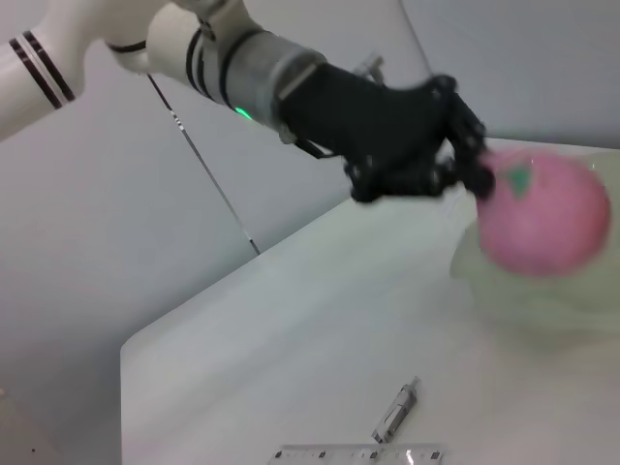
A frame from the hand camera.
**Estimate how far the surface at (118,115) lies from the surface at (239,258) in the physical scene.**
Around 27 centimetres, point to point.

**Depth check: which is nearer the camera, the surface at (363,240) or the surface at (389,409)?**
the surface at (389,409)

**Could you estimate how far the surface at (144,262) is from the camera?**
85 centimetres or so.

**what is distance between the surface at (315,351) and the surface at (389,409)**
~15 centimetres

**For this image, determine the depth of the surface at (315,351).**
It's roughly 57 centimetres from the lens.

**Which is closer: the surface at (596,357), the surface at (239,258)?**
It looks like the surface at (596,357) is nearer.

**Less than 160 centimetres between the lens and the surface at (118,115)? True or false?**
True

